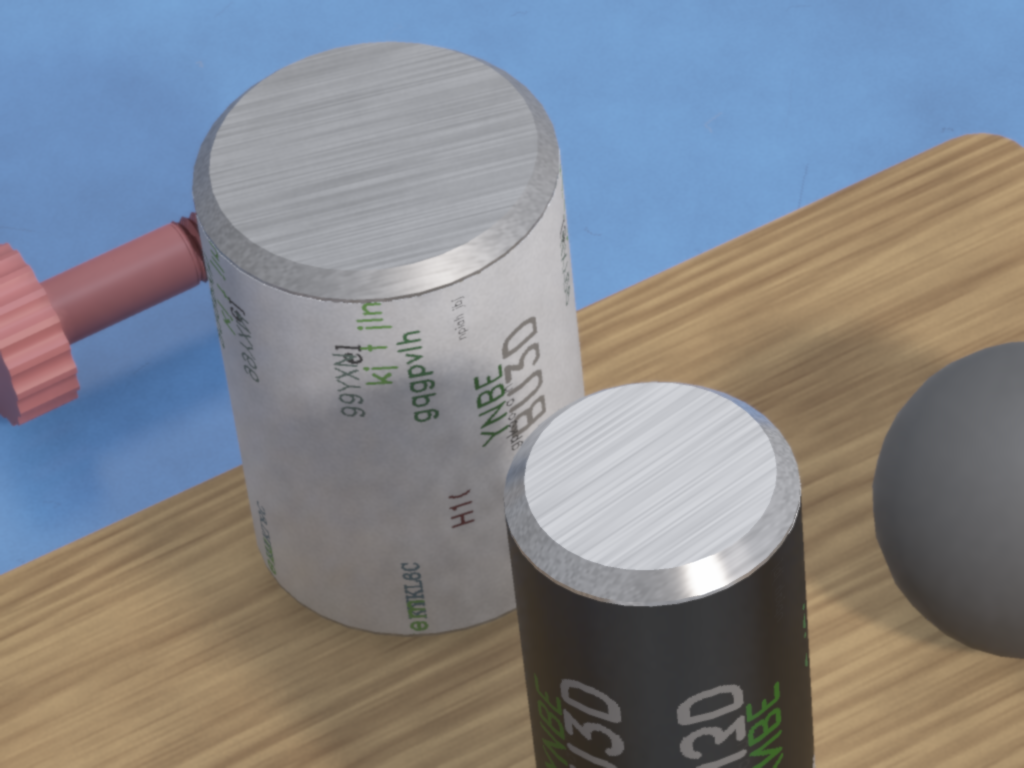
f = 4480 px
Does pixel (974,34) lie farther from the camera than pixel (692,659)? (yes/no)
Yes

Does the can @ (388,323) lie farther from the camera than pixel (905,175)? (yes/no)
No

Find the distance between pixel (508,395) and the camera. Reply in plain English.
Depth: 35.6 inches.

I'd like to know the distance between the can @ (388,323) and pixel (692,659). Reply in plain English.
About 4.6 inches.

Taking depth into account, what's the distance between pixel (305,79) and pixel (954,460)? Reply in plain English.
Looks like 6.0 inches.

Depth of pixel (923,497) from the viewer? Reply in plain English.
Roughly 35.4 inches from the viewpoint.

